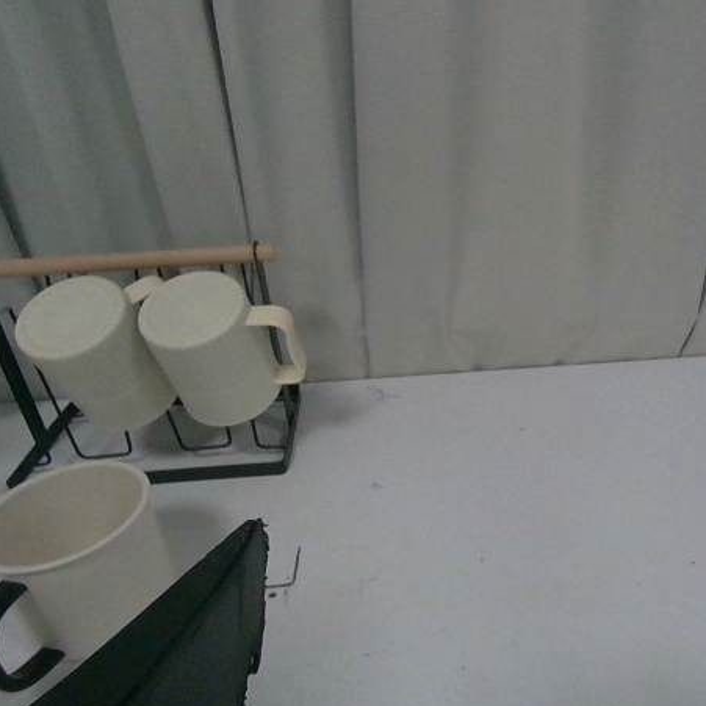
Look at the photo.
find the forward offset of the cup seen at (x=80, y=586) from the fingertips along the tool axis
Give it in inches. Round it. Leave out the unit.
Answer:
6
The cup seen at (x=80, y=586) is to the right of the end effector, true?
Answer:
No.
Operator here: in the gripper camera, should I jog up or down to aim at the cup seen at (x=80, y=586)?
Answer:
down
